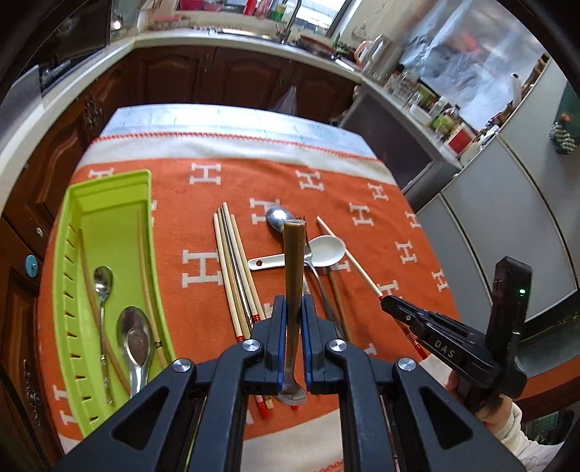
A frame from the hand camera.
Out of the point at (460, 305) and the point at (415, 144), closest to the camera is the point at (460, 305).
The camera sees the point at (108, 165) at a depth of 24.5 centimetres.
The vector from the point at (108, 165) to the point at (477, 265) has a length of 97.2 centimetres.
The camera's distance to the point at (105, 216) comes out to 21.1 centimetres.
The point at (205, 198) lies at a distance from the point at (415, 144) of about 82.1 centimetres.
Between the point at (460, 305) and the point at (293, 130), the distance is 76.3 centimetres.
